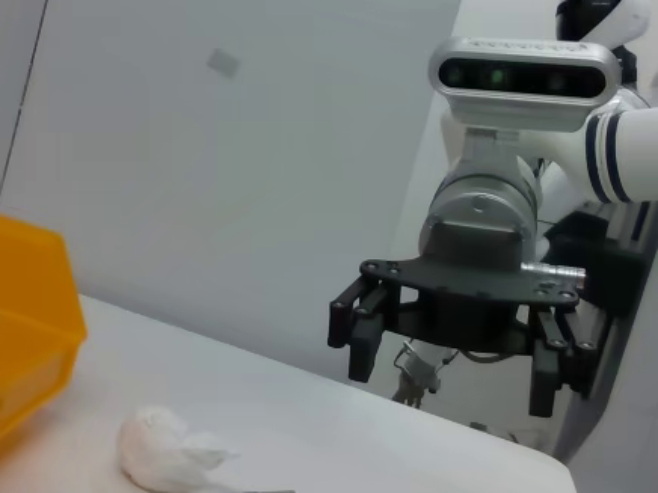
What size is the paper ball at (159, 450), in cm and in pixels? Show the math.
Real size ≈ 6.6 cm
Opposite edges: (120, 427), (208, 480)
Apparent size = √((208 - 120)² + (480 - 427)²) = 103 px
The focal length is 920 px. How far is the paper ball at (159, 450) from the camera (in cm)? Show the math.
Depth = focal length · real size / apparent size = 920 · 6.6 / 103 = 59.0 cm
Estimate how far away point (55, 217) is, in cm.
96.8
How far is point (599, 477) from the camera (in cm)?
199.4
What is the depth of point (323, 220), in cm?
90.3
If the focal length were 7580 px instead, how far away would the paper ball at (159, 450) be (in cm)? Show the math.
Depth = focal length · real size / apparent size = 7580 · 6.6 / 103 = 485.7 cm
